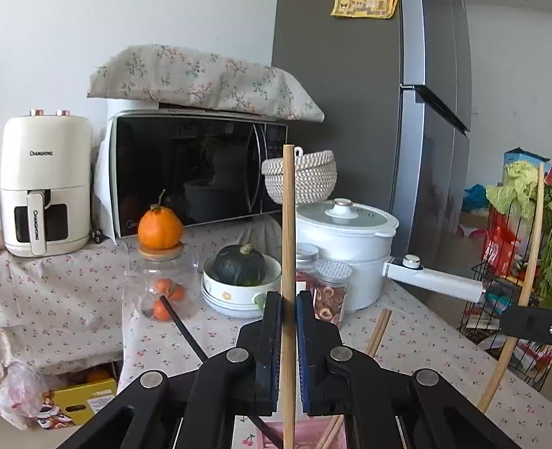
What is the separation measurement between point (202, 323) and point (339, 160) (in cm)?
62.0

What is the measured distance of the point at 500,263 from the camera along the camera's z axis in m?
0.453

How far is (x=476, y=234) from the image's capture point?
225.5 cm

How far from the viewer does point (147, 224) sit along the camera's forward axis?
1.429ft

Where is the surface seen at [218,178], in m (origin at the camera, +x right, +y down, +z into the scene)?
(-0.136, -0.109, 0.647)

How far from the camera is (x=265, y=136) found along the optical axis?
0.685 metres

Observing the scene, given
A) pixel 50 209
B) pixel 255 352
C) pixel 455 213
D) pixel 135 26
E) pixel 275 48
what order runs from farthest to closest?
pixel 455 213 → pixel 275 48 → pixel 135 26 → pixel 50 209 → pixel 255 352

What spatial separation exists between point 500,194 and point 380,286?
12.35 inches

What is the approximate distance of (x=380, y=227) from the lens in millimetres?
477

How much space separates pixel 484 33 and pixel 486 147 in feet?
4.829

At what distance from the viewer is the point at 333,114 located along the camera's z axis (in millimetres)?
824

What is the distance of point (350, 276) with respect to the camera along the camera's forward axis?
0.437m

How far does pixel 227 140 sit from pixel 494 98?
10.679 ft

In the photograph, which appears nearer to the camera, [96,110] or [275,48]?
[96,110]

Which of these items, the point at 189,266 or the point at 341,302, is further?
the point at 189,266

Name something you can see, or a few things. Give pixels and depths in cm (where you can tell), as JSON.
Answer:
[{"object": "larger orange", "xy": [160, 228], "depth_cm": 43.6}, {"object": "microwave", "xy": [193, 174], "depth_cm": 59.6}, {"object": "woven basket", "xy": [300, 178]}, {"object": "air fryer", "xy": [46, 182]}, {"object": "green squash", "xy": [239, 269], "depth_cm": 49.5}, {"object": "bamboo chopstick", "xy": [288, 285], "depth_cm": 12.5}]

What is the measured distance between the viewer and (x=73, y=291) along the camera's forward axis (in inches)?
18.36

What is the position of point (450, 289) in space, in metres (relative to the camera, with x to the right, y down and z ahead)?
(0.325, 0.121, 0.439)
